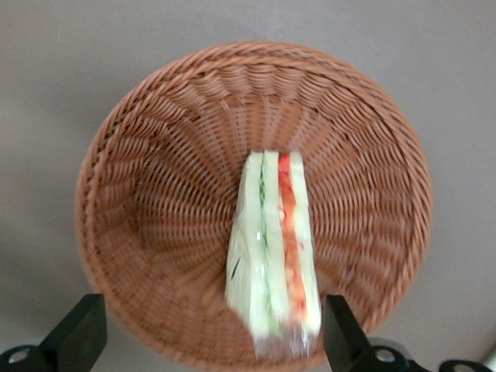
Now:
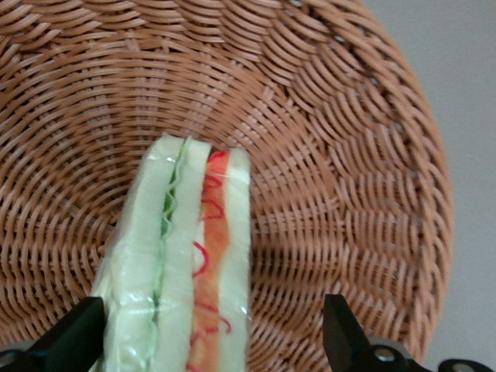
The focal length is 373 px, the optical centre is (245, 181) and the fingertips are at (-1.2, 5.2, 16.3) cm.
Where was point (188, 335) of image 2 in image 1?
[283, 251]
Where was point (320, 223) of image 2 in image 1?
[352, 181]
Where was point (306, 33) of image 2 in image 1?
[319, 84]
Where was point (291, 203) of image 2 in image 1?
[332, 173]
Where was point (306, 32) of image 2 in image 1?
[319, 83]
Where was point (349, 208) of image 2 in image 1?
[368, 168]
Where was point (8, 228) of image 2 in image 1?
[179, 221]
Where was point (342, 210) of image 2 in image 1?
[364, 170]
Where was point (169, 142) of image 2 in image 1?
[255, 156]
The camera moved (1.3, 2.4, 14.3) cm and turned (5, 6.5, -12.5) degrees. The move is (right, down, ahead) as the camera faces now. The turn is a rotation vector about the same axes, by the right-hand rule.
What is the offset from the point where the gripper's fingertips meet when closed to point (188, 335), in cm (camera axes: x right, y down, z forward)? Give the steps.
In image 1: (283, 251)
Lens distortion: small
With the camera's turn undone = (283, 251) rotated by (-5, -6.5, 12.5) degrees = (221, 287)
Parallax in y = 287 - 335 = -48 px
Pixels from centre = 287 - 181 = 106 px
Depth = (focal length * move down - pixels from centre * move ahead) / parallax = (373 * 2.4 - 106 * 14.3) / (-48) = (895.2 - 1515.8) / (-48) = -620.6 / (-48) = 12.9 cm
Right of the camera = (x - centre x) * depth / focal length = (188 - 245) * 12.9 / 373 = -2.0 cm
Down from the camera = (y - centre y) * depth / focal length = (335 - 181) * 12.9 / 373 = 5.3 cm
Offset = (right, down, depth) - fingertips = (-2.0, 5.3, 12.9) - (-1.2, 5.2, 16.3) = (-0.8, 0.1, -3.4) cm
If I closed now, would that point be between the fingertips? maybe
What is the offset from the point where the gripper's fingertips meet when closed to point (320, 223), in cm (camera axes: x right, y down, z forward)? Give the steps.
In image 1: (352, 181)
Lens distortion: small, but there's too little parallax to triangulate reliably
Depth by eye ≈ 20.9 cm
Right of the camera = (x - centre x) * depth / focal length = (320 - 245) * 20.9 / 373 = 4.2 cm
Down from the camera = (y - centre y) * depth / focal length = (223 - 181) * 20.9 / 373 = 2.4 cm
Offset = (right, down, depth) - fingertips = (4.2, 2.4, 20.9) - (-1.2, 5.2, 16.3) = (5.4, -2.8, 4.6) cm
If I closed now, would that point be between the fingertips? no
